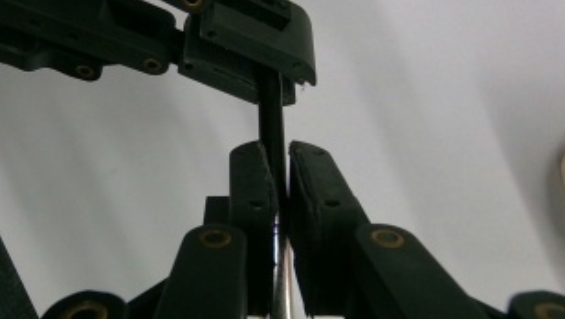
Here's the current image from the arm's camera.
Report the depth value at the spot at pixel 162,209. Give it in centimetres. 21.4cm
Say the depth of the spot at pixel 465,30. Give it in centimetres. 22.6cm
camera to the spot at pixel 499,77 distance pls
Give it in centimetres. 23.0cm
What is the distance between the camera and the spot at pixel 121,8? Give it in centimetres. 11.6cm
